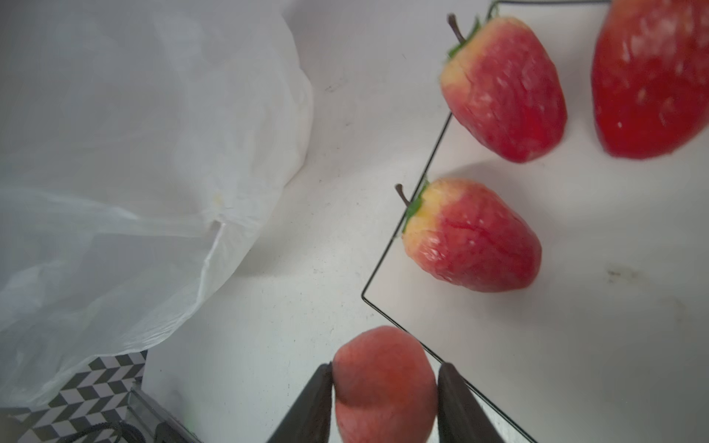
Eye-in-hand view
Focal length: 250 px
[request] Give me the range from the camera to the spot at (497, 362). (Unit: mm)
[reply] about 144 mm
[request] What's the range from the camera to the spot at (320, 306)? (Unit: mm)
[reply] about 236 mm
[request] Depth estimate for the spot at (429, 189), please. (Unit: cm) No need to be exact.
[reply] about 14 cm
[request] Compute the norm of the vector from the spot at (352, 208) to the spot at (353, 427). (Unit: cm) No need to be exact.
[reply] about 17 cm
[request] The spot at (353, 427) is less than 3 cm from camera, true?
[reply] no
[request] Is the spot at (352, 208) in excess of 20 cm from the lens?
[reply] yes
